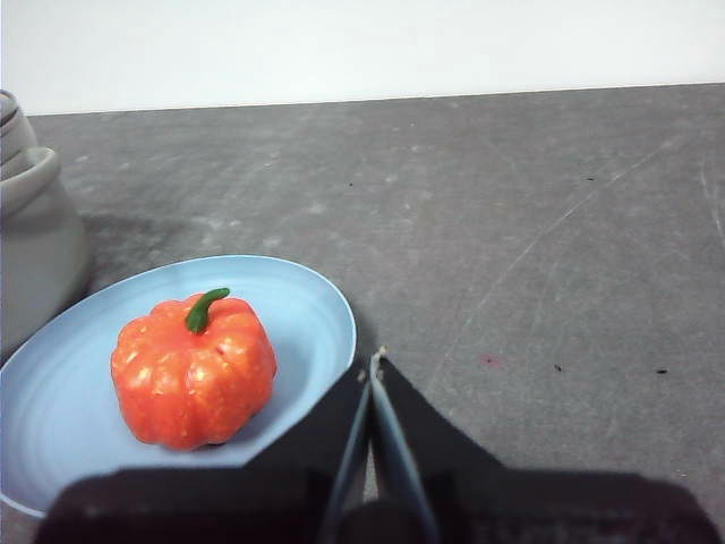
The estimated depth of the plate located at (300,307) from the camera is 13.3 inches.
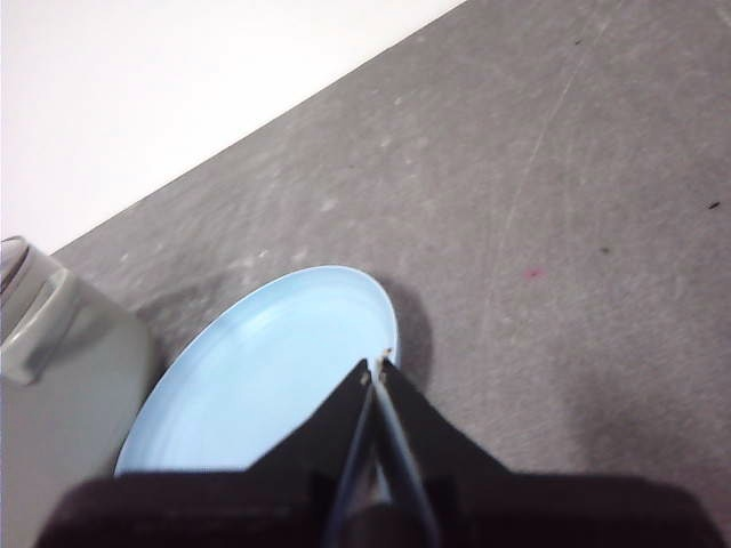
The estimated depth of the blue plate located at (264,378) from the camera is 13.4 inches.
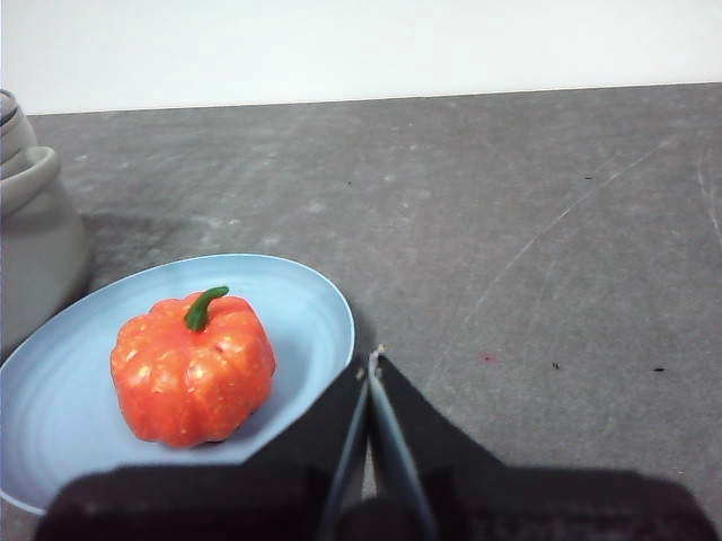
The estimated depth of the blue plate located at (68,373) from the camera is 12.2 inches.
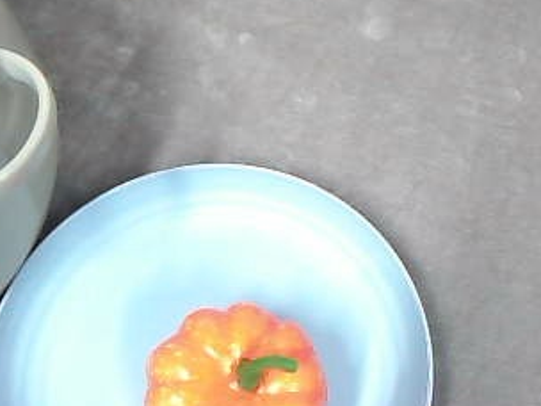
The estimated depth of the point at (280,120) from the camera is 17.4 inches.
